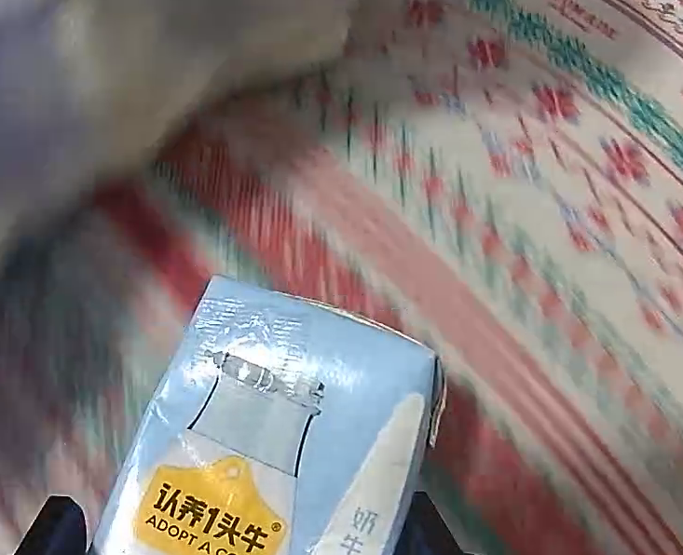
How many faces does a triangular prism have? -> Five faces
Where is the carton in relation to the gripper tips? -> The carton is between the two dark gripper tips at the bottom of the view.
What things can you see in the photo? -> A light blue carton, a patterned cloth, dark gripper tips and a blurry pale shape are in view.
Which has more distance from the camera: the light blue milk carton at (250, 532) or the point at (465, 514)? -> The point at (465, 514)
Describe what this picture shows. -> A light blue carton with a bottle drawing and a yellow label is seen close up between dark gripper tips, above a cloth with red, green and cream patterns.
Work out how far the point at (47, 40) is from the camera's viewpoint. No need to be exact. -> ~13 centimeters
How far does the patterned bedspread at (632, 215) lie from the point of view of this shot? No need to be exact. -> ~17 centimeters
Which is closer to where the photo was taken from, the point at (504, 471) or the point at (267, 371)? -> The point at (267, 371)
